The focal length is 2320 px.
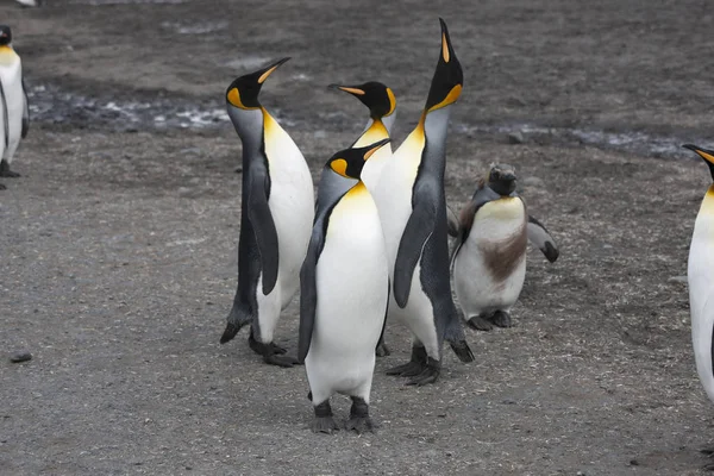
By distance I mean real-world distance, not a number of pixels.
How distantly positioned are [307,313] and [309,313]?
12 millimetres

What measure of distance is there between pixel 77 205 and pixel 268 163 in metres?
5.48

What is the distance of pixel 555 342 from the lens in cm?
1115

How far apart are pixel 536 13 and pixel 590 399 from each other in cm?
1988

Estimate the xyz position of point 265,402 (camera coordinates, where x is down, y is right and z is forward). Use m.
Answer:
(0.68, -0.38, 9.61)

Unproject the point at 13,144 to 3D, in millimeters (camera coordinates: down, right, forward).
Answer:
(-703, -2584, 17437)

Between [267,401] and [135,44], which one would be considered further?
[135,44]

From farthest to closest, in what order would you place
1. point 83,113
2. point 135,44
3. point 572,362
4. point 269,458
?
point 135,44 → point 83,113 → point 572,362 → point 269,458

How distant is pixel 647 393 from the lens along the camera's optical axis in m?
9.80

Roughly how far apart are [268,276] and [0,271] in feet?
10.6

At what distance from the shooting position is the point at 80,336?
11.2 meters

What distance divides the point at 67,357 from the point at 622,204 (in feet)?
19.7

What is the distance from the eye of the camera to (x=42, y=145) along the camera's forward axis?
19437 mm

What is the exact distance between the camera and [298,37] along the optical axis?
88.9 feet

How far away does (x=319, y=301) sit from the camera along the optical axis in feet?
28.8

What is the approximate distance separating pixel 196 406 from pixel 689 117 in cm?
1114

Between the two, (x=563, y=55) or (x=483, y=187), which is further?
(x=563, y=55)

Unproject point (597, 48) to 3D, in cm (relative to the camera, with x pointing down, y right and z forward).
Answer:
(-206, 261, 2509)

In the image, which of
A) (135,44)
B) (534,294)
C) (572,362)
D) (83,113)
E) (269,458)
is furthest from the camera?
(135,44)

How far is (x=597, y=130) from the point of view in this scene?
1972 cm

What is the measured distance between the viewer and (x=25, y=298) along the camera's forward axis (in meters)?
12.3

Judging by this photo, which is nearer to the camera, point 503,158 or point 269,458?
point 269,458

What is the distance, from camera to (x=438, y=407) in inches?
376
